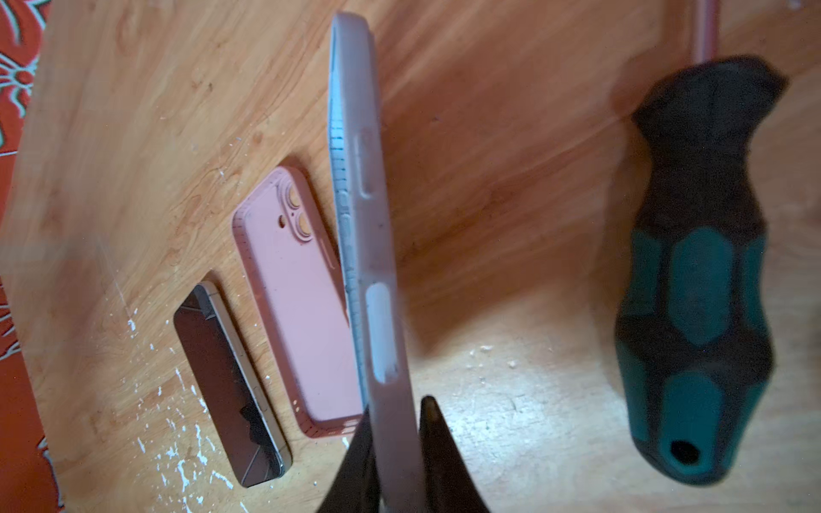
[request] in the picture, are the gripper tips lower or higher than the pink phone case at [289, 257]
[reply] Lower
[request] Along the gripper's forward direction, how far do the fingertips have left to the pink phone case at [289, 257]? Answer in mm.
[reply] 100 millimetres
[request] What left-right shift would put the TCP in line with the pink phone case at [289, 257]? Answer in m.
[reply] Left: 0.069 metres
